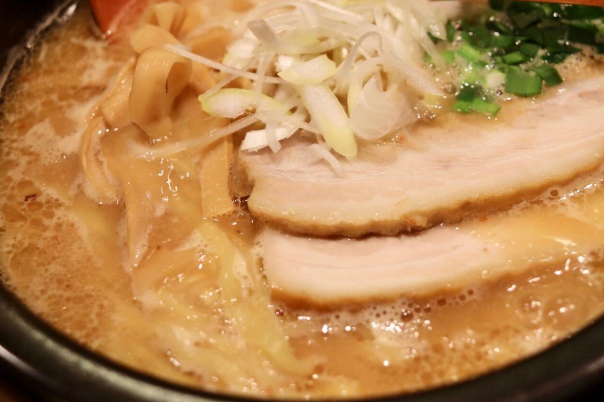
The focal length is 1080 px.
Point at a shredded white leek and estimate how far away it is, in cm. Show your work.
Position in the image: (325, 58)
Endpoints: (165, 47), (445, 35)
Apparent span = sqrt((445 - 165)**2 + (47 - 35)**2) = 280 px
Real span ~ 7.0 cm
Distance from the camera = focal length * real span / apparent span = 1080 * 7.0 / 280 = 27.0 cm
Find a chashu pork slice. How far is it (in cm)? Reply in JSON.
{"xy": [467, 246], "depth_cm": 24.0}
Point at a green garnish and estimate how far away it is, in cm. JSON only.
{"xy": [527, 46], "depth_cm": 28.4}
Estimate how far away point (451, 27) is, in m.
0.291
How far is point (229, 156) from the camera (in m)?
0.262
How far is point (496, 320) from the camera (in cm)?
23.2
